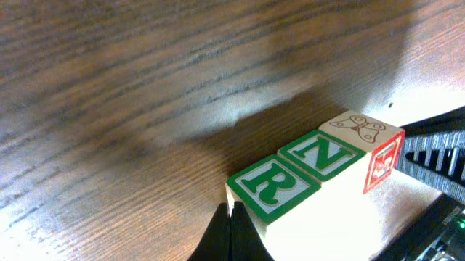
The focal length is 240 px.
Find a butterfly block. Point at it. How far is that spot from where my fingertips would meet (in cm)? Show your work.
Where the fingertips would meet: at (230, 214), depth: about 9.5 cm
Butterfly block: at (370, 134), depth: about 11.9 cm
Forward = object depth - fingertip depth = 11.9 - 9.5 = 2.4 cm
Right of the fingertips: about 7.1 cm
Down from the fingertips: about -3.2 cm
Straight-line distance = sqrt(forward^2 + right^2 + down^2) = sqrt(2.4^2 + 7.1^2 + (-3.2)^2) = 8.1 cm
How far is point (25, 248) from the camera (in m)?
0.077
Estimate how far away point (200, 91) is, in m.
0.086
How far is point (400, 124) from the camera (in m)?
0.183
